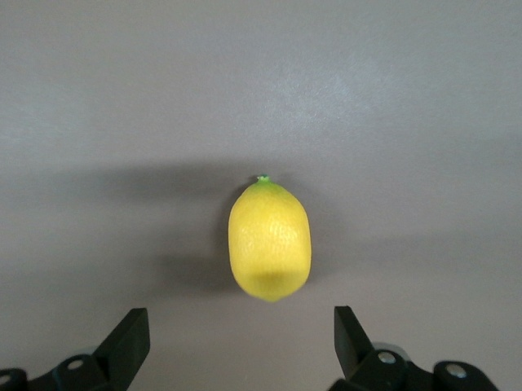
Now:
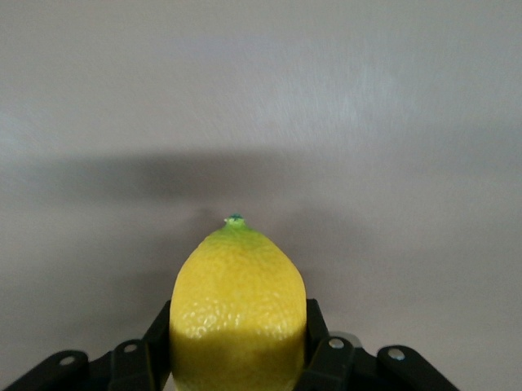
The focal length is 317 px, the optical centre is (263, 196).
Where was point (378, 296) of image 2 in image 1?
[364, 231]
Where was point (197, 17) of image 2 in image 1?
[226, 12]
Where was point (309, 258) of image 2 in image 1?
[309, 200]
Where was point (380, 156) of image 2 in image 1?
[364, 119]
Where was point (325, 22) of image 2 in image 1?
[322, 16]
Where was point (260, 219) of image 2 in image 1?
[272, 168]
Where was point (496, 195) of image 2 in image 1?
[455, 151]
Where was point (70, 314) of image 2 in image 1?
[121, 245]
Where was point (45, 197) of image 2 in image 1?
[105, 151]
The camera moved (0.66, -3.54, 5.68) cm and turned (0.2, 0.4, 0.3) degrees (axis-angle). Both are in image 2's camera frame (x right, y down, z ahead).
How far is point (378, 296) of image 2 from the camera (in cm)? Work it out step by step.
Match in image 1: (364, 231)
Lens distortion: small
Without the rotation = (364, 231) rotated by (-0.2, -0.4, -0.3) degrees = (362, 232)
Shift in y = 232 - 296 = -64 px
Pixels from centre = 232 - 196 = 36 px
Depth = (focal length * move down - pixels from centre * move ahead) / shift = (317 * (-3.54) - 36 * 5.68) / (-64) = (-1122.18 - 204.48) / (-64) = -1326.66 / (-64) = 20.7 cm
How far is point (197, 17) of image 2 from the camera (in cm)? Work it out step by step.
Match in image 1: (226, 12)
Lens distortion: small
Without the rotation = (226, 12) rotated by (-0.2, -0.4, -0.3) degrees = (223, 14)
Shift in x = 223 - 197 = 26 px
Pixels from centre = 223 - 263 = -40 px
Depth = (focal length * move right - pixels from centre * move ahead) / shift = (317 * 0.66 - (-40) * 5.68) / 26 = (209.22 - (-227.2)) / 26 = 436.42 / 26 = 16.8 cm
